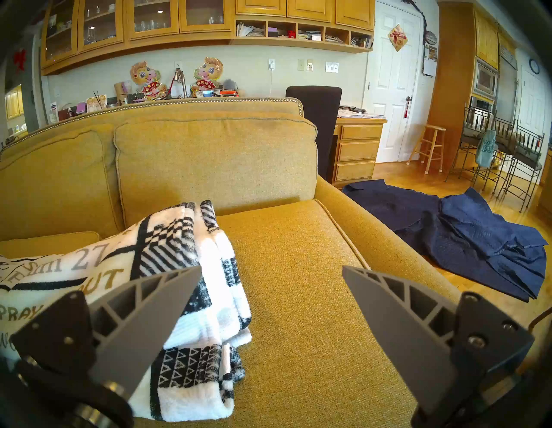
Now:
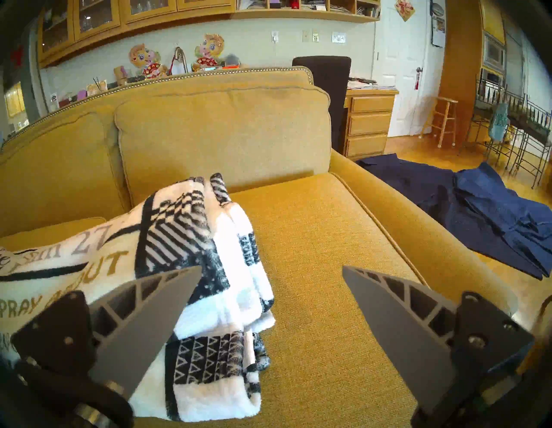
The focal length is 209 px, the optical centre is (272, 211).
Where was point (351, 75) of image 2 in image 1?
[342, 104]
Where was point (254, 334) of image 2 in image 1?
[232, 348]
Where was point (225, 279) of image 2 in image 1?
[208, 297]
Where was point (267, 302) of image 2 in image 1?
[244, 320]
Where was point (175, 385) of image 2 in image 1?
[159, 388]
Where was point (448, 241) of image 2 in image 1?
[421, 268]
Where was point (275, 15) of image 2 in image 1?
[272, 44]
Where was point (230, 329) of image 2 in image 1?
[210, 342]
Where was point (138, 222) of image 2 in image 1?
[134, 243]
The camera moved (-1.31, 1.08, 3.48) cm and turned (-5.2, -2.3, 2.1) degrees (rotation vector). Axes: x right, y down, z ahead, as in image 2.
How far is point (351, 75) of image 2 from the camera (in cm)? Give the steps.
In image 1: (342, 104)
Lens distortion: too large to triangulate
Depth by eye ≈ 212.7 cm
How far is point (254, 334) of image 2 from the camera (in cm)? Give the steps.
In image 1: (232, 348)
Lens distortion: too large to triangulate
Depth by eye ≈ 19.9 cm
